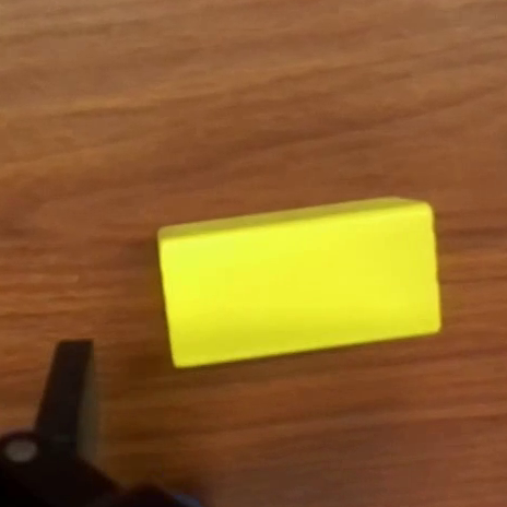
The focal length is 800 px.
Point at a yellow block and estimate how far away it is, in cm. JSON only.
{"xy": [309, 278], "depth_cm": 17.7}
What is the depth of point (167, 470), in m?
0.23
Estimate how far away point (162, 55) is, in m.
0.21
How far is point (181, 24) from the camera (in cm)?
20.5
